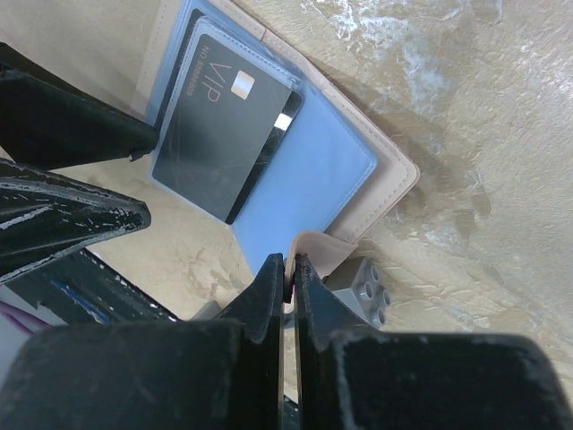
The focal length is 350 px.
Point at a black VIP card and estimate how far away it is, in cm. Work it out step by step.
Location: (234, 114)
Opposite edges: (176, 104), (270, 160)
Size in pixels = √((270 - 176)² + (160 - 104)²) = 109 px
Physical size ≈ 5.6 cm
Distance = focal length · physical size / size in pixels = 350 · 5.6 / 109 = 18.0 cm
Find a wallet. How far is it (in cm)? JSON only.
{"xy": [335, 174], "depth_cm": 15.2}
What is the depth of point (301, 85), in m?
0.158
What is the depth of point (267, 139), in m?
0.168
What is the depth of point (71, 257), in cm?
31.5
